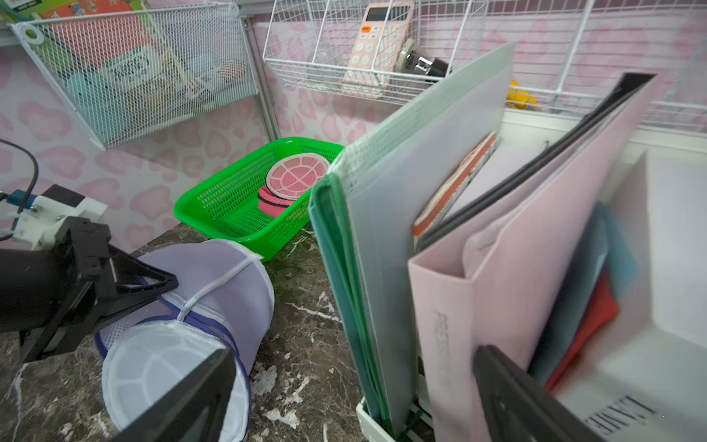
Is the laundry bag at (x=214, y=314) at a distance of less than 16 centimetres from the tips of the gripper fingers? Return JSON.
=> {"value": false}
